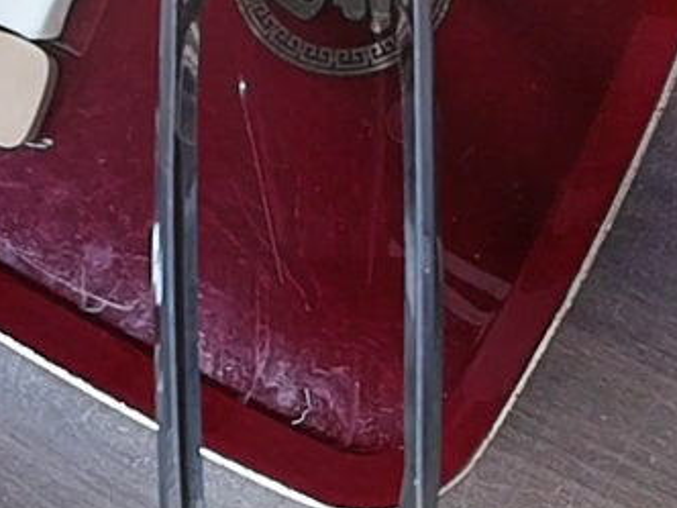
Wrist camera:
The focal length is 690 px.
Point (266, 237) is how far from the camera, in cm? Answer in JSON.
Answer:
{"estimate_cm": 16.9}
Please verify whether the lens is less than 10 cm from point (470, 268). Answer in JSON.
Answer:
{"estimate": false}
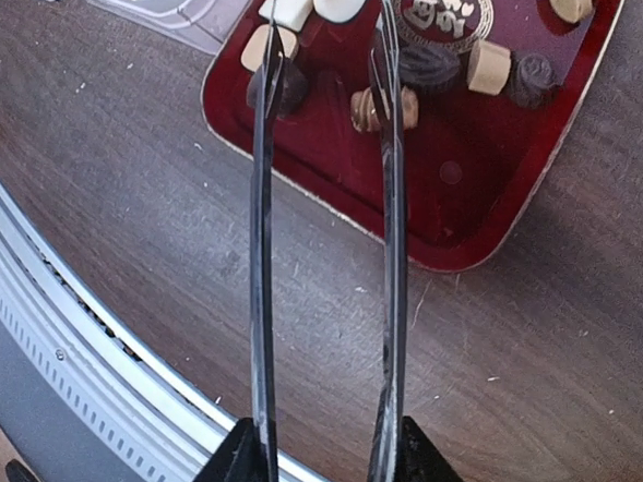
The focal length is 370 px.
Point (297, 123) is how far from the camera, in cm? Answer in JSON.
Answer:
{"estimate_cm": 18.4}
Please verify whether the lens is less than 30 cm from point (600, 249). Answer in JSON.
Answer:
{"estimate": true}
